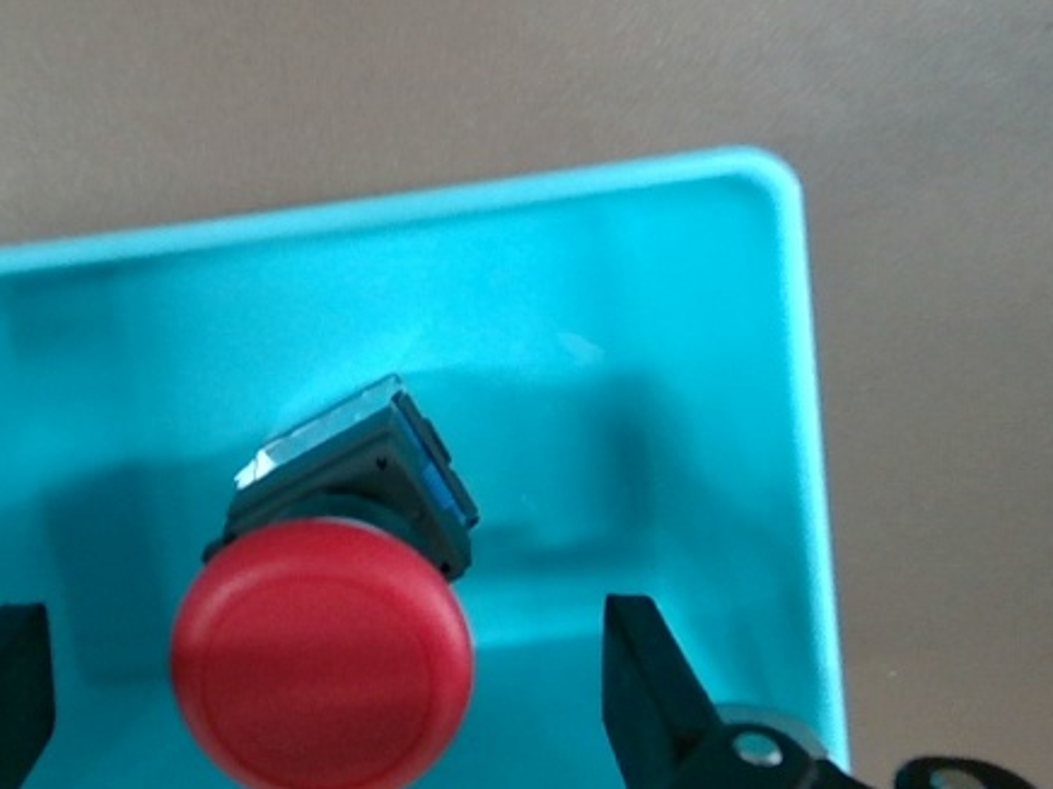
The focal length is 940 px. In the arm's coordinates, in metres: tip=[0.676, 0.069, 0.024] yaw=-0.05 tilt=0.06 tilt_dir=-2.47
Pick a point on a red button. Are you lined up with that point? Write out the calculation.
Red button: pixel (322, 657)
Spot straight below the gripper: (332, 622)
Error right in the picture ≈ 0.004 m
Error up in the picture ≈ 0.021 m (measured in the arm's xy plane; from this camera angle, the point appears below the landing spot)
Picture right, in the arm's axes = (cos(yaw), sin(yaw)) = (cos(-0.05), sin(-0.05)) = (0.999, -0.050)
Picture up, in the arm's axes = (-sin(yaw), cos(yaw)) = (0.050, 0.999)
Move = error right × picture right + error up × picture up = 0.004 × (0.999, -0.050) + 0.021 × (0.050, 0.999) = (0.005, 0.021) m
Goal = tip + move = (0.676, 0.069) + (0.005, 0.021) = (0.681, 0.090) m
Distance to move = √(0.005² + 0.021²) = 0.022 m
Lined up (within 0.02 m)? 0.022 ≥ 0.02, so no
